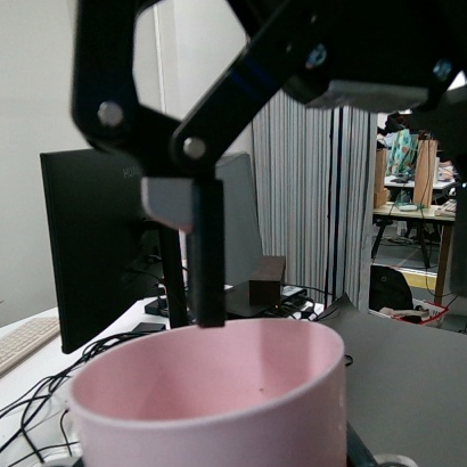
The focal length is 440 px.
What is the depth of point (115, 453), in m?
0.090
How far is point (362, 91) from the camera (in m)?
0.132
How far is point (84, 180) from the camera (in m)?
0.714
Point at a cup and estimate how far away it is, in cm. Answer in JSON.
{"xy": [213, 444], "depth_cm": 8.5}
